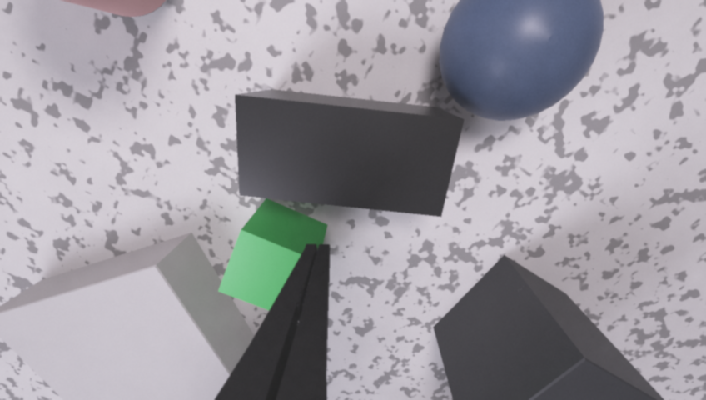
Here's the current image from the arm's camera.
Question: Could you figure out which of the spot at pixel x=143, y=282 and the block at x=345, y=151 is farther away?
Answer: spot at pixel x=143, y=282

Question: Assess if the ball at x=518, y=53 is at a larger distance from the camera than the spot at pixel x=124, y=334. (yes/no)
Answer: no

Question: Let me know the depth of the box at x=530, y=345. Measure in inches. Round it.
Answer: 7

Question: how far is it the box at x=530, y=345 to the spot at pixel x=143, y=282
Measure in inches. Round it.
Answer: 9

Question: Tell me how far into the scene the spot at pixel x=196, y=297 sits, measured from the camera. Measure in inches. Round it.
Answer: 8

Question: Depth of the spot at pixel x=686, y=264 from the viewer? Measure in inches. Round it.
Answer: 9

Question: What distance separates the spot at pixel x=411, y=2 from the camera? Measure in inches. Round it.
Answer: 7

